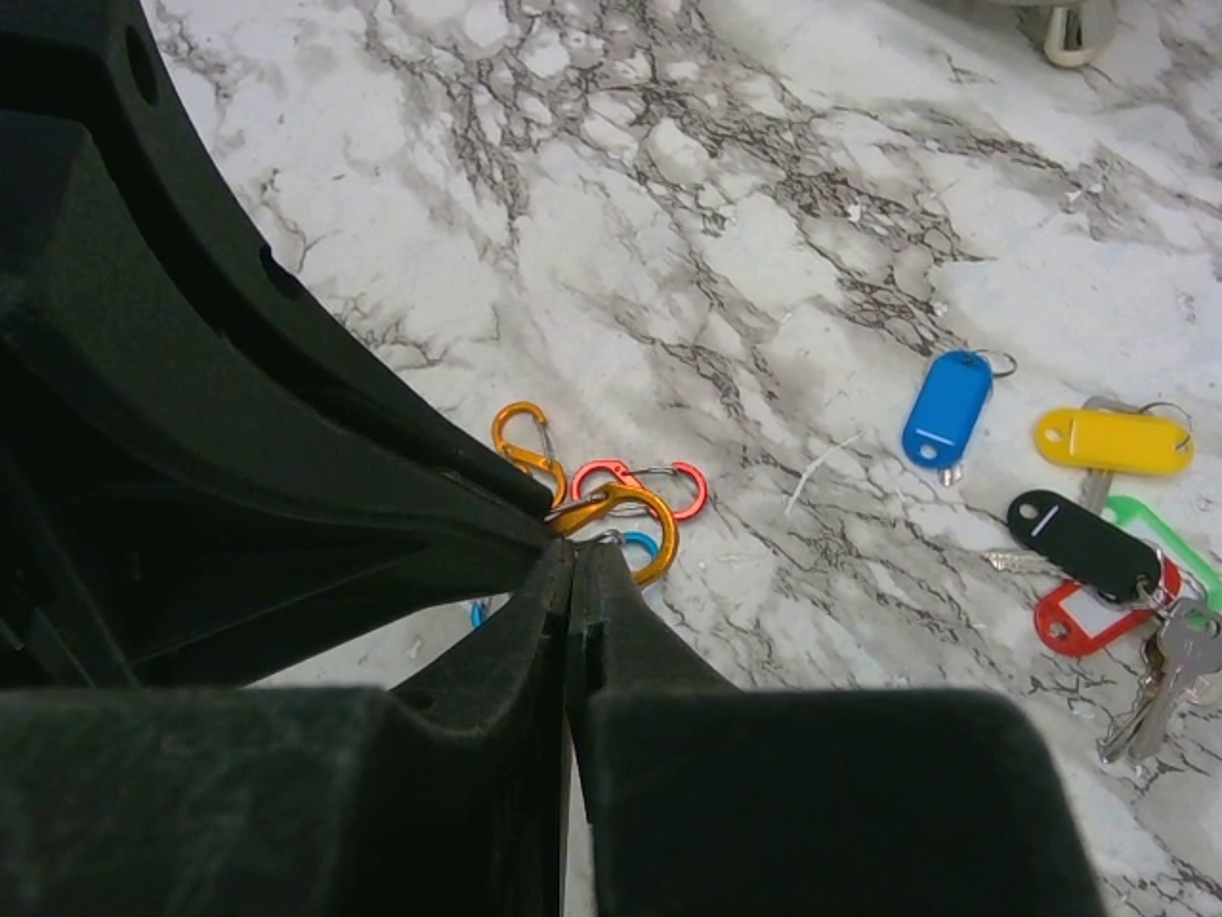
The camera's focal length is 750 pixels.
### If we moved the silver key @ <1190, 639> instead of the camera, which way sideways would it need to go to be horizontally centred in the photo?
left

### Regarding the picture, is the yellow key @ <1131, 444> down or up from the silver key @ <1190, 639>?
up

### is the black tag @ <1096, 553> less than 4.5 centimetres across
yep

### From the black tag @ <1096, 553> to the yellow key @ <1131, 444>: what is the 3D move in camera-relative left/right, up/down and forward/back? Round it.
right: 2 centimetres, up: 4 centimetres, forward: 1 centimetre

